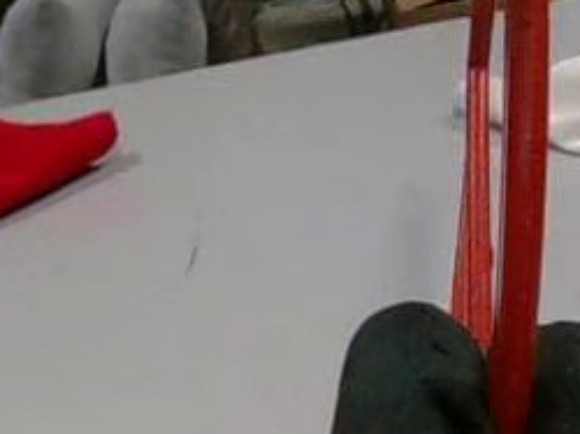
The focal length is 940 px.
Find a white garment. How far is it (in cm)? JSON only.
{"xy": [52, 35], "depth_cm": 117.3}
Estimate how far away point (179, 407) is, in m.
0.313
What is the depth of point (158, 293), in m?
0.380
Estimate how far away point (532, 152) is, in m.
0.071
